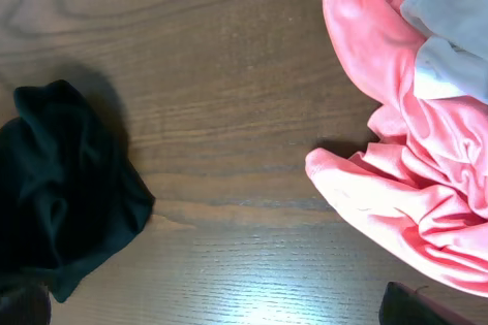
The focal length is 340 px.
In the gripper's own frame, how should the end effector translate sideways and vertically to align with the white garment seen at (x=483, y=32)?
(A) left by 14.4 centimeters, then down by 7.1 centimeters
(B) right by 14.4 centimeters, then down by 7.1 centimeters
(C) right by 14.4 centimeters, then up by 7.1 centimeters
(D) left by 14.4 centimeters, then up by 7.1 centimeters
C

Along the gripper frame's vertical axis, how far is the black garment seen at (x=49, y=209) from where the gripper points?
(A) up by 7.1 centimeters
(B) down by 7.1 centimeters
B

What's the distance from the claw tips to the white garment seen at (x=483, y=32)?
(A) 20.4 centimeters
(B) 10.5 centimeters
A

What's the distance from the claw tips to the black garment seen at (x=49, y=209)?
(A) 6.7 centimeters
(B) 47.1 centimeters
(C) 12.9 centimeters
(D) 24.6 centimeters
D

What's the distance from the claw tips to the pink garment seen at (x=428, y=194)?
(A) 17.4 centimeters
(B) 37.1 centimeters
A

